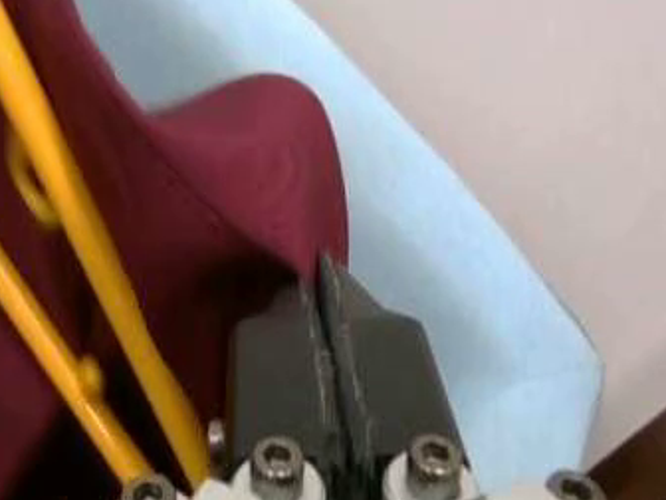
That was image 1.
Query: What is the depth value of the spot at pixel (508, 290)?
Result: It's 56.3 centimeters away.
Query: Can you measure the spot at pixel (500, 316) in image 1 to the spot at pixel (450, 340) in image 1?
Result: Around 4.6 centimeters.
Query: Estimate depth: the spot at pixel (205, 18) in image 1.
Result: Roughly 55.7 centimeters.
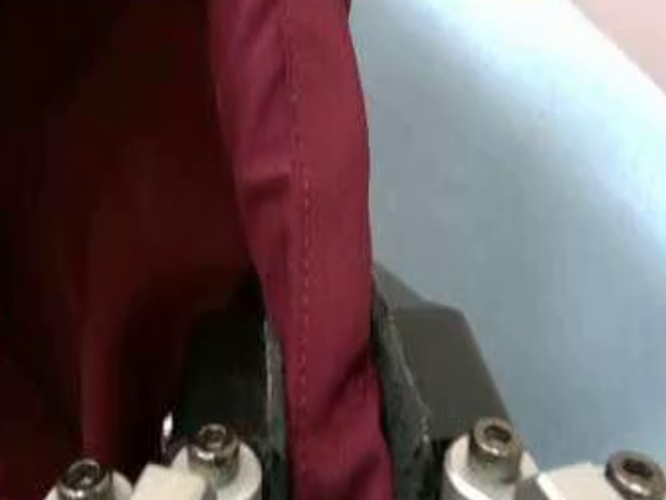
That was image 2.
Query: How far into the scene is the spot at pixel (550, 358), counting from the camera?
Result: I'd say 56.6 centimeters.
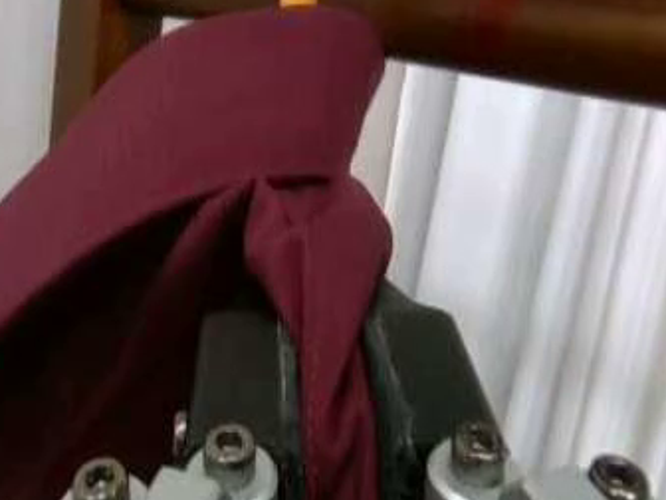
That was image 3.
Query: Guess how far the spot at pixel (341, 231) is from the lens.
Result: The camera is 11.4 centimeters from the spot at pixel (341, 231).
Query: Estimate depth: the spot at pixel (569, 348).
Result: I'd estimate 50.4 centimeters.
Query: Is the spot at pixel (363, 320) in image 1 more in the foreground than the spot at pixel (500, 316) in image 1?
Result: Yes
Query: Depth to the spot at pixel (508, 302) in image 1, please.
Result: Its depth is about 55.7 centimeters.
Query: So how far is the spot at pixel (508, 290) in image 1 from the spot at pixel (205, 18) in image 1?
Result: I'd say 31.1 centimeters.
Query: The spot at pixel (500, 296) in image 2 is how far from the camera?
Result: Looks like 56.7 centimeters.
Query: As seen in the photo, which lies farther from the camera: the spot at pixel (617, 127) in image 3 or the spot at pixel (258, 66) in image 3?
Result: Farther: the spot at pixel (617, 127) in image 3
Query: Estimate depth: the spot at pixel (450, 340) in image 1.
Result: Roughly 53.5 centimeters from the viewpoint.
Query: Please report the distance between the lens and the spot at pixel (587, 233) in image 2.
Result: Looks like 52.2 centimeters.
